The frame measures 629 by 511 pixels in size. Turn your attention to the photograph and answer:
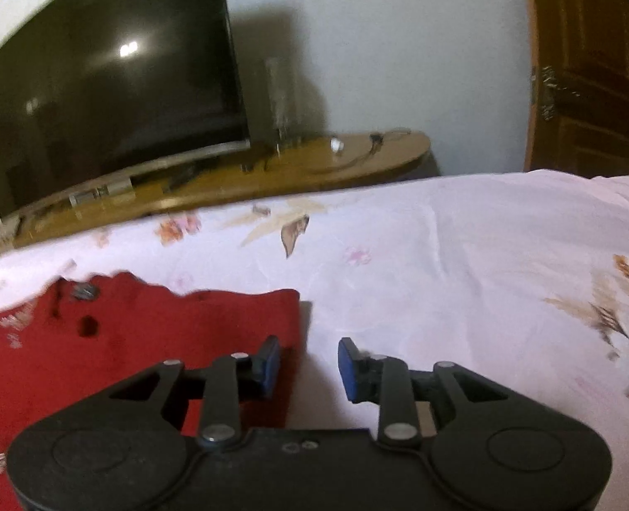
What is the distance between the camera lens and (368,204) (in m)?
0.33

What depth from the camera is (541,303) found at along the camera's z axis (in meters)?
0.18

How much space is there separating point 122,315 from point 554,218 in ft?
1.45

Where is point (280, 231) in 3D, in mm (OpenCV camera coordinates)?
(-33, -23, 301)

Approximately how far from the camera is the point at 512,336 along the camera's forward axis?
0.17 metres

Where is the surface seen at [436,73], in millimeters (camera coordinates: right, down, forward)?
(403, -612, 841)

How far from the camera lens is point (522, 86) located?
81.5 centimetres

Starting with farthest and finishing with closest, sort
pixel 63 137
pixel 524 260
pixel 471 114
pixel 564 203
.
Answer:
1. pixel 471 114
2. pixel 63 137
3. pixel 564 203
4. pixel 524 260

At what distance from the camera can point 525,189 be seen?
0.33 m

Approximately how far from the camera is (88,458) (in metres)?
0.04

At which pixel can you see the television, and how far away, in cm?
(111,93), 62.4 cm

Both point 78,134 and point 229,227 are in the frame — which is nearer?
point 229,227

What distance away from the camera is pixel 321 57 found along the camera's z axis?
83.0 cm

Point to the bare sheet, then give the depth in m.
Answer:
(443, 280), 0.219 m

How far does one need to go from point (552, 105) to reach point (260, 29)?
39.25 inches

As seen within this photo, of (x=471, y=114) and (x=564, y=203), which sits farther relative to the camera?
(x=471, y=114)

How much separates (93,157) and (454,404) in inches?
40.22

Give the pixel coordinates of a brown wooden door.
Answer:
(588,81)

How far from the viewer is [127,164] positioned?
75.2 cm

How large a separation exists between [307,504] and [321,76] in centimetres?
103.2
